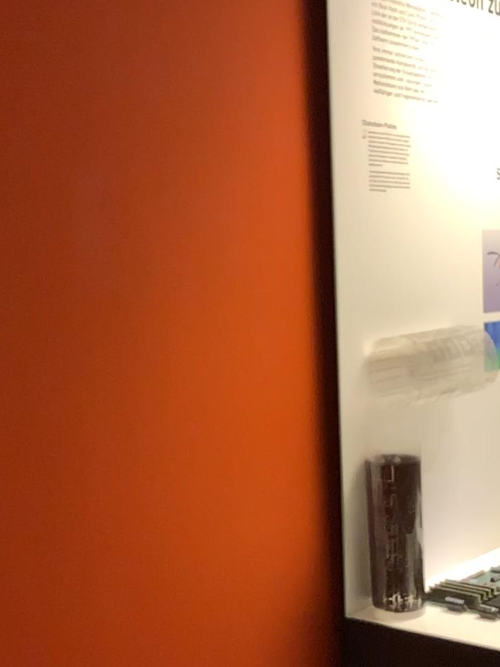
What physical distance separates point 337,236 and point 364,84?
0.25 meters

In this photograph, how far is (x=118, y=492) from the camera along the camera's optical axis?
133 cm

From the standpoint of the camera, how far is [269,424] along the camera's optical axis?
155cm

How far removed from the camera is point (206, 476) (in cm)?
145

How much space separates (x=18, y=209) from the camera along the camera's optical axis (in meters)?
1.22

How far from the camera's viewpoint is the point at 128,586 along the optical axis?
1338 mm

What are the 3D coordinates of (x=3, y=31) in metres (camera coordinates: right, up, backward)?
(-0.25, 0.31, -1.19)

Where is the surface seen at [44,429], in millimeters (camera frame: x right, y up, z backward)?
(-224, -106, -1250)

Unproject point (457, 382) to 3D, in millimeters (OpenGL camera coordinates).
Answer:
(338, -80, -1803)

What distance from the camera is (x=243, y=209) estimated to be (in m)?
1.50

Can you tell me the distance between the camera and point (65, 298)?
1.27 m

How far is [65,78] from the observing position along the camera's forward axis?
49.7 inches

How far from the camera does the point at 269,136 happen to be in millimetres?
1534
